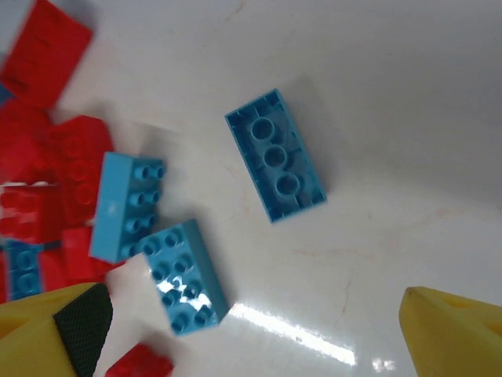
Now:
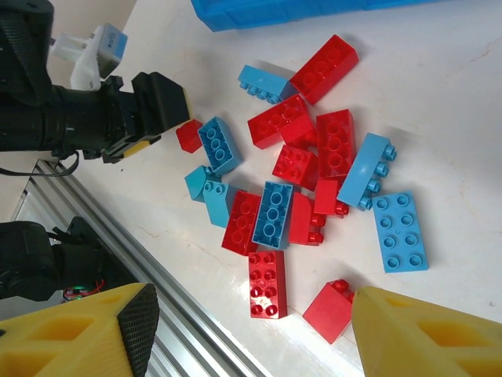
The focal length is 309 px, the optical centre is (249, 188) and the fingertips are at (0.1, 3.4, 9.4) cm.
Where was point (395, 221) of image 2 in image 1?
[169, 269]
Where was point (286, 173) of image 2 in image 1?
[17, 230]
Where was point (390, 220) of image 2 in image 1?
[163, 269]
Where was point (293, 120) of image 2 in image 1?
[10, 143]
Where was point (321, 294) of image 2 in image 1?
out of view
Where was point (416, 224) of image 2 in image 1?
[194, 268]
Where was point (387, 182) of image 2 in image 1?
[165, 207]
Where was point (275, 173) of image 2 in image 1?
[2, 232]
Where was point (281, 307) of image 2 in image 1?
out of view
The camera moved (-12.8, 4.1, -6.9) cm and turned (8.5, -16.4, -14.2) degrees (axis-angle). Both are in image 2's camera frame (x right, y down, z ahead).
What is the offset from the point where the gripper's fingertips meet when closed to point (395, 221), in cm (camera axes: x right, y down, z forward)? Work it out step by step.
Match in image 1: (169, 269)
Lens distortion: small
With the camera's turn undone = (169, 269) rotated by (-8.5, 16.4, 14.2) degrees = (234, 304)
Disparity in x = 234 − 395 = -161 px
Pixels from centre = 234 − 249 = -15 px
Depth = (focal length × move right − pixels from centre × move ahead) / disparity = (309 × (-12.8) − (-15) × (-6.9)) / (-161) = (-3955.2 − 103.5) / (-161) = -4058.7 / (-161) = 25.2 cm
Right of the camera = (x − centre x) × depth / focal length = (395 − 249) × 25.2 / 309 = 11.9 cm
Down from the camera = (y − centre y) × depth / focal length = (221 − 188) × 25.2 / 309 = 2.7 cm
Offset = (right, down, depth) − fingertips = (11.9, 2.7, 25.2) − (0.1, 3.4, 9.4) = (11.8, -0.7, 15.8) cm
Between the fingers? no
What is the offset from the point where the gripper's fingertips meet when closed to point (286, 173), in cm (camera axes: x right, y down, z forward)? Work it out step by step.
Match in image 1: (17, 230)
Lens distortion: small
With the camera's turn undone = (17, 230) rotated by (-8.5, 16.4, 14.2) degrees = (123, 227)
Disparity in x = 123 − 286 = -163 px
Pixels from centre = 123 − 249 = -126 px
Depth = (focal length × move right − pixels from centre × move ahead) / disparity = (309 × (-12.8) − (-126) × (-6.9)) / (-163) = (-3955.2 − 869.4) / (-163) = -4824.6 / (-163) = 29.6 cm
Right of the camera = (x − centre x) × depth / focal length = (286 − 249) × 29.6 / 309 = 3.5 cm
Down from the camera = (y − centre y) × depth / focal length = (173 − 188) × 29.6 / 309 = -1.4 cm
Offset = (right, down, depth) − fingertips = (3.5, -1.4, 29.6) − (0.1, 3.4, 9.4) = (3.4, -4.8, 20.2) cm
Between the fingers? no
